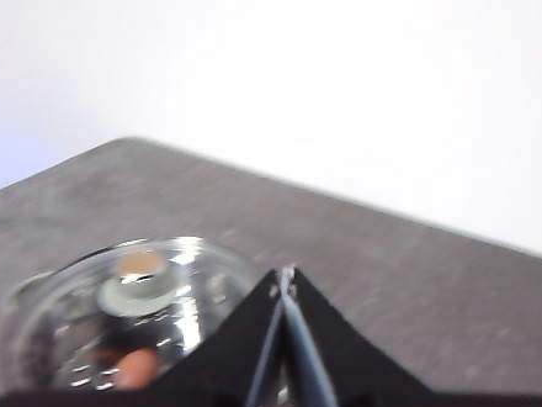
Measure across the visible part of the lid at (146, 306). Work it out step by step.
Actual span ~ 23.0 cm
Opposite edges: (6, 361), (253, 266)
Span in the image = sqrt((253 - 6)**2 + (361 - 266)**2) = 265 px
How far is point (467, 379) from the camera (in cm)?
61.5
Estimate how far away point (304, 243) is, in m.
0.838
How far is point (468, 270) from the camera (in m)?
0.785
